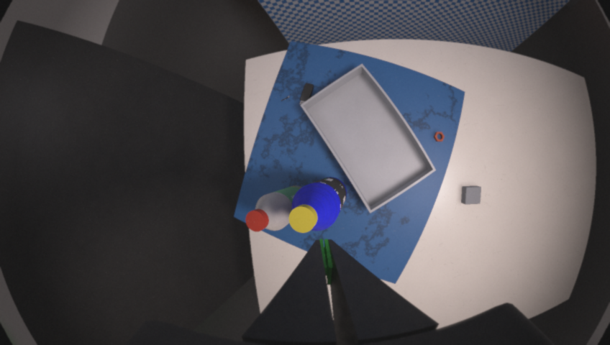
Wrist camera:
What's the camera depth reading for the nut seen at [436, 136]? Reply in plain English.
The camera sees the nut seen at [436, 136] at a depth of 36.2 cm.
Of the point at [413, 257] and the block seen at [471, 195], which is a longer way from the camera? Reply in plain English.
Comparing the block seen at [471, 195] and the point at [413, 257], the more distant object is the point at [413, 257].
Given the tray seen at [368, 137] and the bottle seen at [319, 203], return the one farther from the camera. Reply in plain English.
Between the tray seen at [368, 137] and the bottle seen at [319, 203], the one lying at greater depth is the tray.
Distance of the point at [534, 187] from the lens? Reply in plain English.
The photo places the point at [534, 187] at a depth of 29.6 cm.
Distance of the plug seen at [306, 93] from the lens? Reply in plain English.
Looking through the camera, the plug seen at [306, 93] is about 42.9 cm away.
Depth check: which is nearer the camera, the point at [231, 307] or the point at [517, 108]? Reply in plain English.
The point at [231, 307] and the point at [517, 108] differ in depth, and the closer of them is the point at [517, 108].
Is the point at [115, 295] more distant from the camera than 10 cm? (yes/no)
Yes
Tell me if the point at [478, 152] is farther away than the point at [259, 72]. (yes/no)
No
